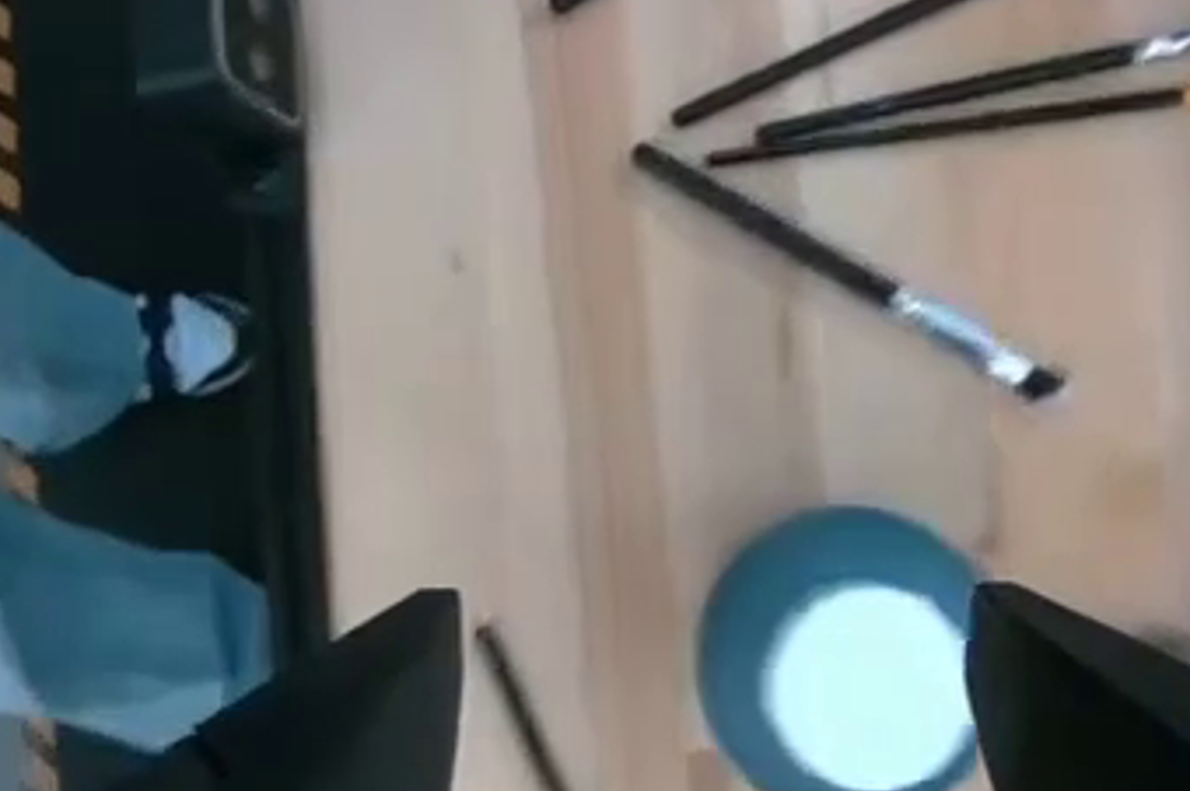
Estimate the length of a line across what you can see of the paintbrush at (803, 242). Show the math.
True size ~ 13.2 cm
Edges: (641, 145), (1055, 393)
Size in pixels = sqrt((1055 - 641)**2 + (393 - 145)**2) = 483 px
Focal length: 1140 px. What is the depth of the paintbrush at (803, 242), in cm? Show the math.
Depth = focal length * true size / size in pixels = 1140 * 13.2 / 483 = 31.2 cm
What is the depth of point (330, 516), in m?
0.33
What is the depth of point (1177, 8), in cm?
30.9
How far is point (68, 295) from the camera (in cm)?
105.1
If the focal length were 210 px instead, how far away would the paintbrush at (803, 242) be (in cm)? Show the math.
Depth = focal length * true size / size in pixels = 210 * 13.2 / 483 = 5.7 cm
